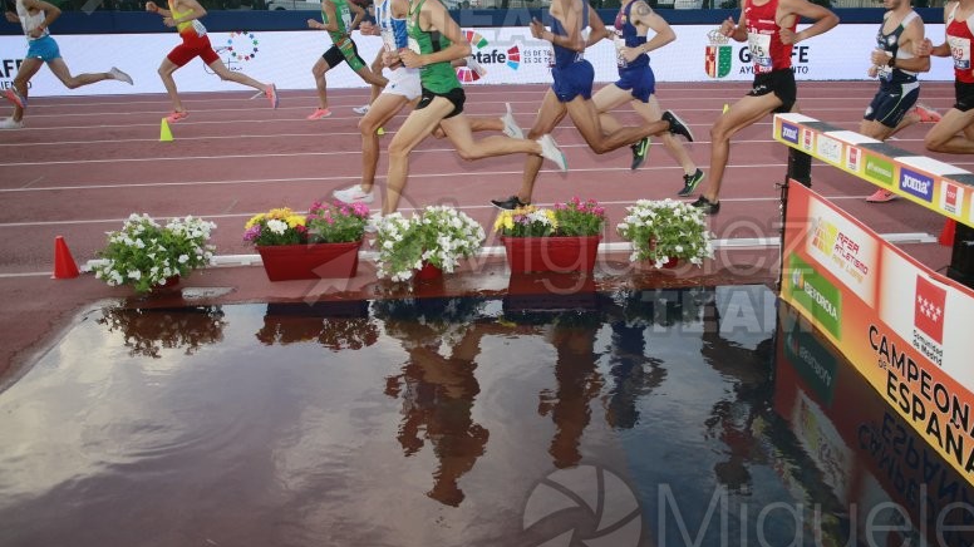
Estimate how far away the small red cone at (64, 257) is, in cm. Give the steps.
Edge pixels: (60, 235), (60, 279)
Real span ≈ 35.4 cm
Span in pixels = 279 - 235 = 44 px
Focal length ≈ 890 px
Depth = focal length · real span / span in pixels = 890 · 35.4 / 44 = 716.0 cm
